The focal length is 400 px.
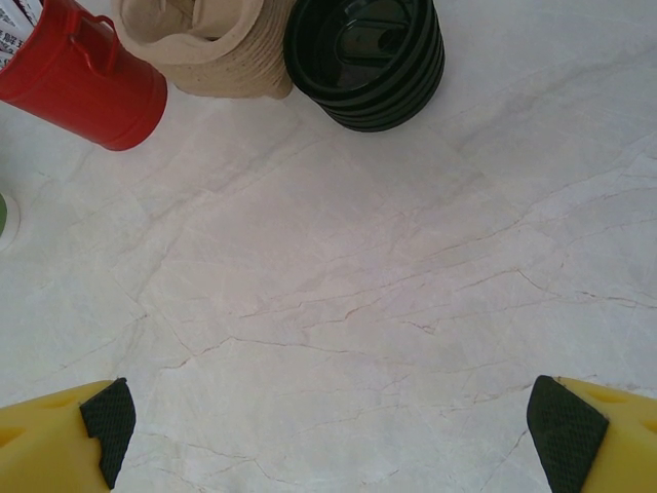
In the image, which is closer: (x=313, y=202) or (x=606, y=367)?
(x=606, y=367)

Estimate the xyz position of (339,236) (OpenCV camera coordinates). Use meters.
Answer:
(0.011, -0.008, 0.285)

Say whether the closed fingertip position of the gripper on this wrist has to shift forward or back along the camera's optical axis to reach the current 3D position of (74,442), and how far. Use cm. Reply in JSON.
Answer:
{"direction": "back", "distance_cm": 1.9}

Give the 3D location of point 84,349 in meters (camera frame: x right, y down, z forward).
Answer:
(-0.207, 0.088, 0.346)

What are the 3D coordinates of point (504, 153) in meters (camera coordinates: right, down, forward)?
(0.116, -0.060, 0.256)

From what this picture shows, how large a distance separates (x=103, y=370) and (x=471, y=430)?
11.44 inches

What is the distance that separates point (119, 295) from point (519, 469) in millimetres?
320

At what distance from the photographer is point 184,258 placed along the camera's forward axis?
326 millimetres

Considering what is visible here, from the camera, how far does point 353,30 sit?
24.6 centimetres

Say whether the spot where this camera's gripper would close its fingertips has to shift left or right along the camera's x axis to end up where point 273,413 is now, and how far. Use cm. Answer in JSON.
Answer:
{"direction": "left", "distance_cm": 3.6}

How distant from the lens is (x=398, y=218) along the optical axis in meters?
0.273

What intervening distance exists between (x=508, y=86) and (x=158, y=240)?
28.8cm

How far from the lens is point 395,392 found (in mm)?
255

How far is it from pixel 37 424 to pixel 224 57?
0.219 meters

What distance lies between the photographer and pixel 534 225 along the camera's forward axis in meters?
0.244

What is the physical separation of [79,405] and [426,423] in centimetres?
21.7

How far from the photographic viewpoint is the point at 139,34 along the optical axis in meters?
0.256

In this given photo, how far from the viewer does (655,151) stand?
0.752ft

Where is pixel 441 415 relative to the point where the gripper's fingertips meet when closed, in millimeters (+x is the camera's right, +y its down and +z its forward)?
(71, 67, 152)

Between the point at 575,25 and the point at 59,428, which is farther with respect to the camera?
the point at 575,25

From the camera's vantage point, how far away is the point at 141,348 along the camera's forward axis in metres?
0.326

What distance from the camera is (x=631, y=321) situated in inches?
8.66

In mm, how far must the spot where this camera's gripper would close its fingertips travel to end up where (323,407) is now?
190

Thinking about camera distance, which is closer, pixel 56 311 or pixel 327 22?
pixel 327 22

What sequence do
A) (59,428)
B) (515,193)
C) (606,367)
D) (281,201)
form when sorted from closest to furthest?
(59,428), (606,367), (515,193), (281,201)

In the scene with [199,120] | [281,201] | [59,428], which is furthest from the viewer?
[199,120]

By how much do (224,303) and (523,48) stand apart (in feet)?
0.897
